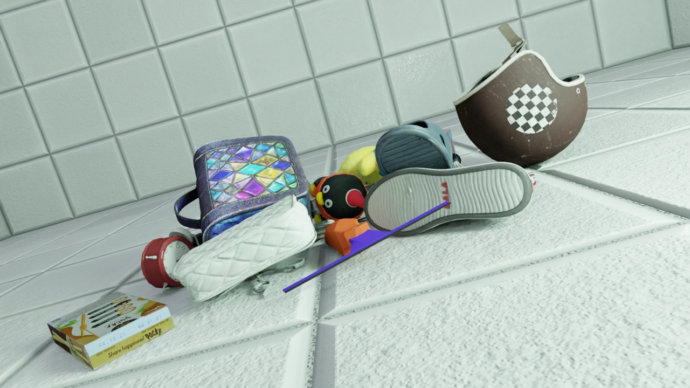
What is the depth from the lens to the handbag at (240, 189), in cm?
84.7
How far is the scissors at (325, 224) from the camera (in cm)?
81.4
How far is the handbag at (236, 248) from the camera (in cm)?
69.9
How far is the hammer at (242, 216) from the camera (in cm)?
95.2
